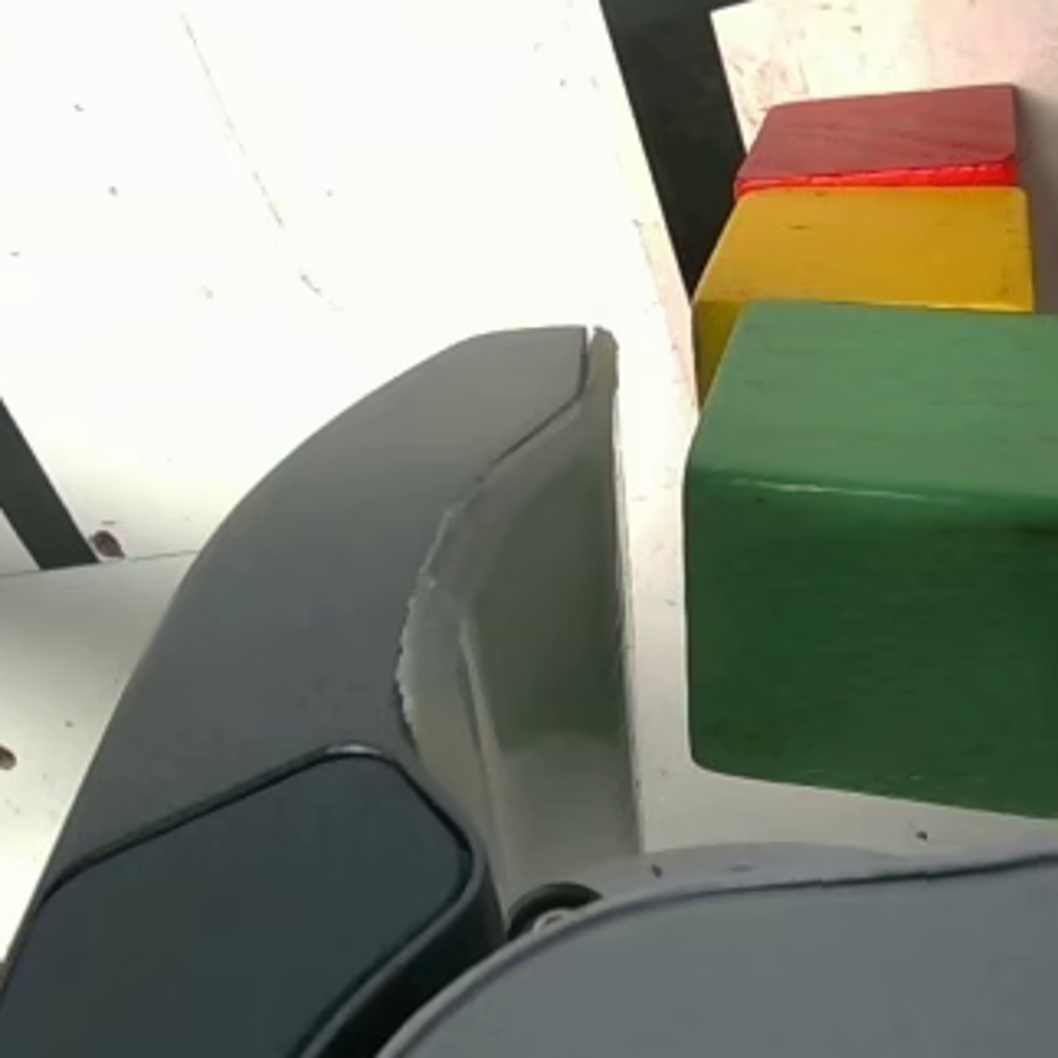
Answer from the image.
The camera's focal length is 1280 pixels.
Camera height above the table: 22.0 cm
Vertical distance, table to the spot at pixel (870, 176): 4.0 cm
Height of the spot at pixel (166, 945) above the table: 18.5 cm
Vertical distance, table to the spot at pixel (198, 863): 18.1 cm
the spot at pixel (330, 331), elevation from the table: 0.0 cm
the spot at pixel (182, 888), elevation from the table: 18.2 cm
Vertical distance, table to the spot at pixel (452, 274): 0.0 cm
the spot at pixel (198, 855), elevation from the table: 18.0 cm
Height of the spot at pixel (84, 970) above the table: 18.7 cm
